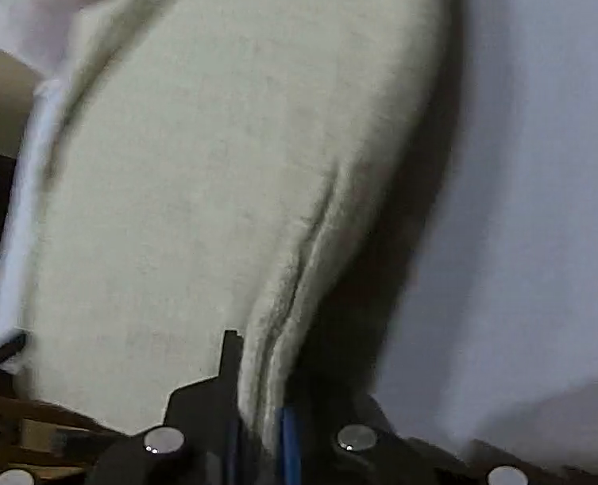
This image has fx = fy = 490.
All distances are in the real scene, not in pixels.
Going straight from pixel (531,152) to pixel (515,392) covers 7 cm.
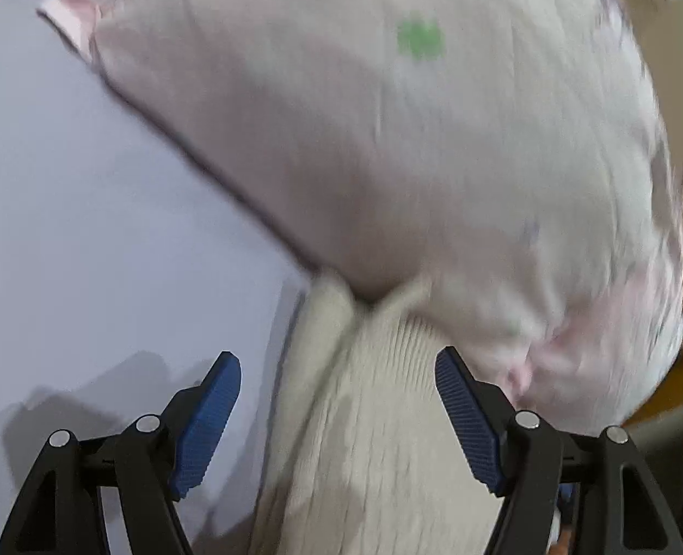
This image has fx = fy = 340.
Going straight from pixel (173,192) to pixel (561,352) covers 48 cm.
